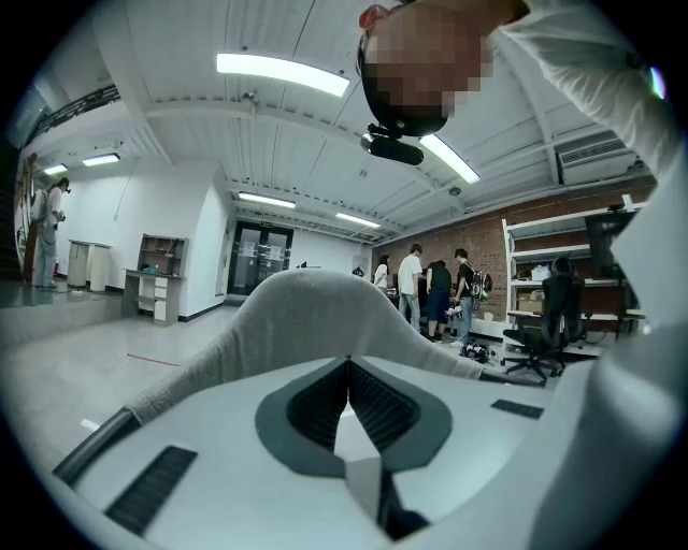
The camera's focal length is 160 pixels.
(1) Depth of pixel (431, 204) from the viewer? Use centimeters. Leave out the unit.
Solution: 338.1
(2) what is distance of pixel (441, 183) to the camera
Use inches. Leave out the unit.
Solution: 102.4
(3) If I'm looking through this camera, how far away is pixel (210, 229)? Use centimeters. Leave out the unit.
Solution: 254.0
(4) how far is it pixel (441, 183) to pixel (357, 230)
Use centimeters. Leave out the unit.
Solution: 260.4
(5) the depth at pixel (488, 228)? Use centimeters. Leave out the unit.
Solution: 261.1
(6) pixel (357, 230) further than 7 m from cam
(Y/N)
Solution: N
